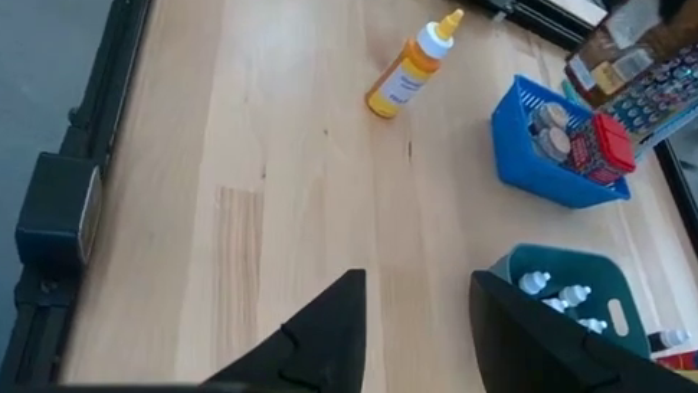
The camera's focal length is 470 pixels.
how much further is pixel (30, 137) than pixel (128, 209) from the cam 0.812 m
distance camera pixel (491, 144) 0.508 m
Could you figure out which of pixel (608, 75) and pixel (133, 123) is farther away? Pixel (608, 75)
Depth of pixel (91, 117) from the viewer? 0.309 m
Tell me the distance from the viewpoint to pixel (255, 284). 0.314 m
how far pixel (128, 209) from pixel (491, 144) 0.366 m
